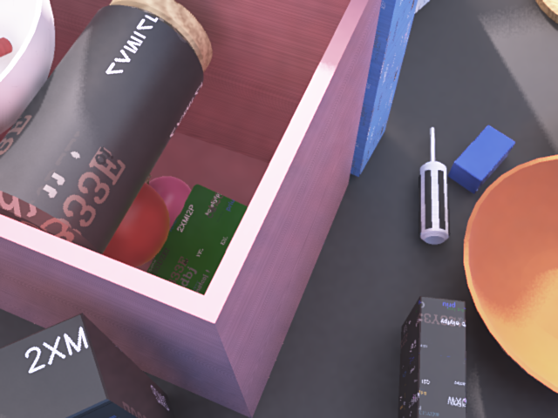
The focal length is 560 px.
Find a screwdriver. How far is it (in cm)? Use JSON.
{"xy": [433, 199], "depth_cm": 43.8}
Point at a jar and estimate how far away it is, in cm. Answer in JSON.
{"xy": [103, 121], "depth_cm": 28.5}
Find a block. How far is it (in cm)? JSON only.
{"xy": [480, 158], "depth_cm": 45.5}
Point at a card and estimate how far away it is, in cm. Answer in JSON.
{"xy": [198, 239], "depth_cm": 41.0}
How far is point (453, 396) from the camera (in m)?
0.324
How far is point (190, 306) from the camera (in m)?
0.194
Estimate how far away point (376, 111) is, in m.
0.408
